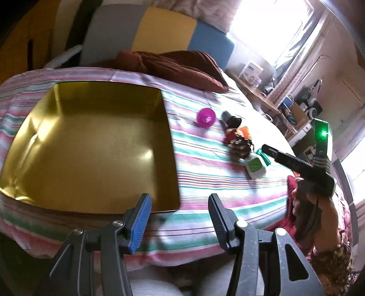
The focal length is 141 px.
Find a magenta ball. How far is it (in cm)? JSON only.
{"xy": [205, 117], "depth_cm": 35.5}
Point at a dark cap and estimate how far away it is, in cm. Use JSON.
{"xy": [231, 119], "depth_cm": 40.2}
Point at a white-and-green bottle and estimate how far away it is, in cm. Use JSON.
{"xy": [255, 166], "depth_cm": 31.3}
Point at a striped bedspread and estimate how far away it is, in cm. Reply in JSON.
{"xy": [205, 182], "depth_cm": 26.0}
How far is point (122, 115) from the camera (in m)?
0.280
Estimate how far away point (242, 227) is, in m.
0.070
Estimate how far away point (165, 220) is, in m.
0.191
